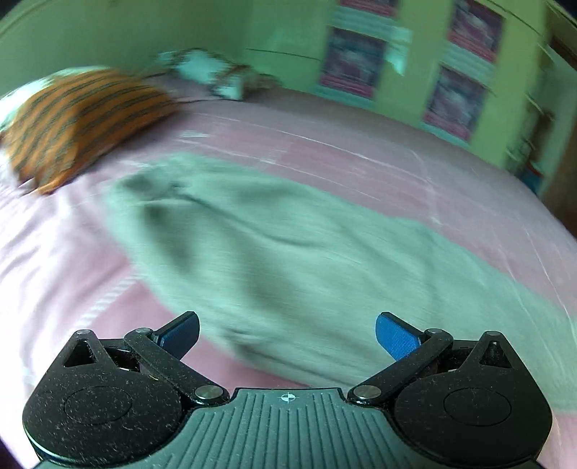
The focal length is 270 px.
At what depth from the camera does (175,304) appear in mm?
181

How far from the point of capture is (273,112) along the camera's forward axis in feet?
2.259

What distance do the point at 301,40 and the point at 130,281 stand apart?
6.131ft

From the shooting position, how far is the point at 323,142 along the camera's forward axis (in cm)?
54.3

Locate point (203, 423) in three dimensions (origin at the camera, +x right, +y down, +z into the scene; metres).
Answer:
(-0.019, 0.039, 0.049)

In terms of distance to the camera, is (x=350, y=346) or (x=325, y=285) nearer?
(x=350, y=346)

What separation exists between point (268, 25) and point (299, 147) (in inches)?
62.31

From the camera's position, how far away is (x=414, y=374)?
0.068 metres

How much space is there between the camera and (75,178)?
29.4 centimetres

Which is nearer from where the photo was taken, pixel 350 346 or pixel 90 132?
pixel 350 346

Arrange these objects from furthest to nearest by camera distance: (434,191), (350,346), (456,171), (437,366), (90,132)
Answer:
(456,171) → (434,191) → (90,132) → (350,346) → (437,366)

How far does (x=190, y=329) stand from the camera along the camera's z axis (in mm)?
119

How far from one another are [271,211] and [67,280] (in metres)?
0.215

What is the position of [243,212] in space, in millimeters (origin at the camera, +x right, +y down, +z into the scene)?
(-46, -39, 275)

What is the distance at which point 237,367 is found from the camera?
160 mm

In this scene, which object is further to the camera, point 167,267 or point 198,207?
point 198,207

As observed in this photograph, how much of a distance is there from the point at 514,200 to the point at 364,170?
2.070ft

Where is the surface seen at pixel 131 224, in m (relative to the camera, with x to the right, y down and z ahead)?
(-0.143, -0.024, 0.214)

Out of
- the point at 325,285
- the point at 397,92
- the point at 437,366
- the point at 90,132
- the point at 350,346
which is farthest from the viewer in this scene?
the point at 397,92

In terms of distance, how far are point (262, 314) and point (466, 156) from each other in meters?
1.199

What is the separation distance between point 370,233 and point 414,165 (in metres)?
0.391

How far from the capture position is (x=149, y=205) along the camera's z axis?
0.227 meters

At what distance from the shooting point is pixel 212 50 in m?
1.158
